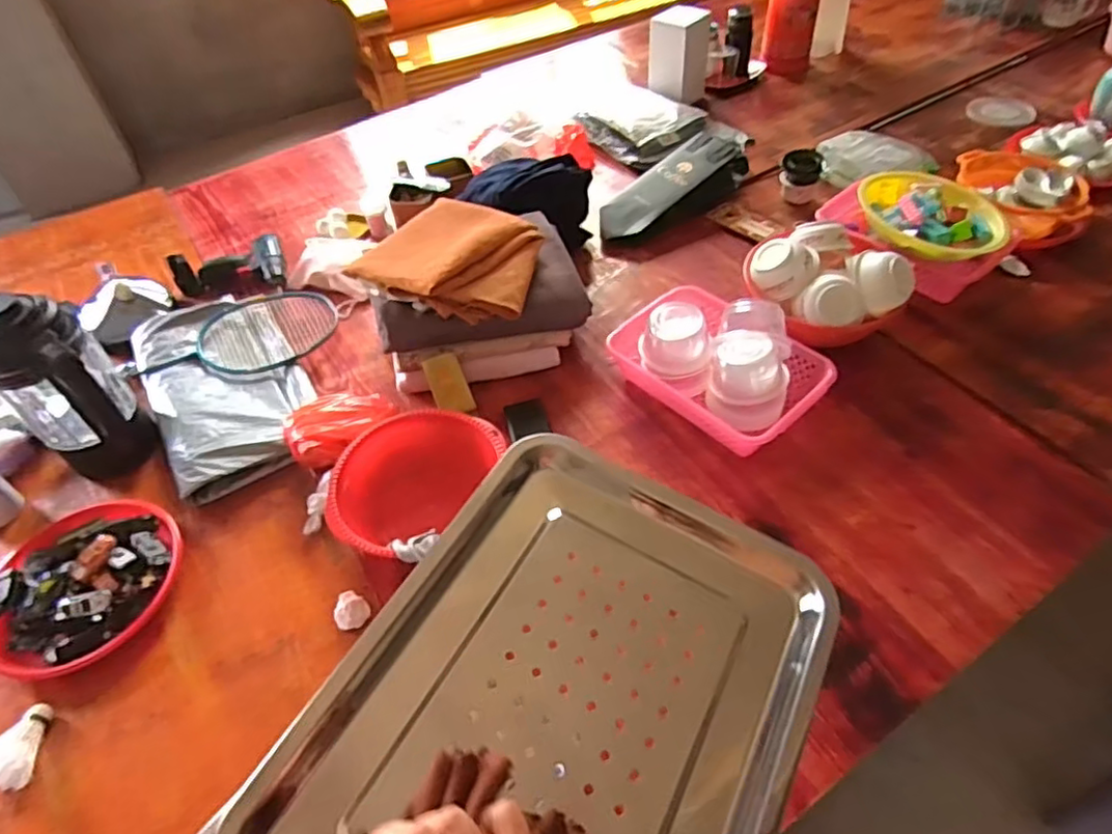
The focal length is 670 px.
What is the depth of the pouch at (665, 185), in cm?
138.1
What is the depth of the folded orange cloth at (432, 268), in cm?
107.0
